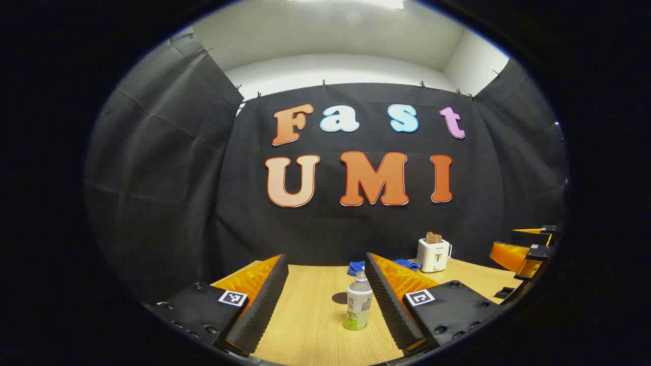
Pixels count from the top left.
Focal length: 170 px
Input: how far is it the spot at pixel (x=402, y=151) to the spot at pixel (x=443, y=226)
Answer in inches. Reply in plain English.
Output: The vector from the spot at pixel (x=402, y=151) to the spot at pixel (x=443, y=226) has a length of 22.1 inches.
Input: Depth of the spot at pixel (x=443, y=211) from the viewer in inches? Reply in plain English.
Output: As far as I can tell, the spot at pixel (x=443, y=211) is 29.4 inches from the camera.
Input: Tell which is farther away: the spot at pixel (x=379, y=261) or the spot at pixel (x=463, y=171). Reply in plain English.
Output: For the spot at pixel (x=379, y=261) versus the spot at pixel (x=463, y=171), the deeper object is the spot at pixel (x=463, y=171).
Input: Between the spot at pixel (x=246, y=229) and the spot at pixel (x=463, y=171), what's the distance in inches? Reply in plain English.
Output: The spot at pixel (x=246, y=229) and the spot at pixel (x=463, y=171) sit about 54.5 inches from each other.
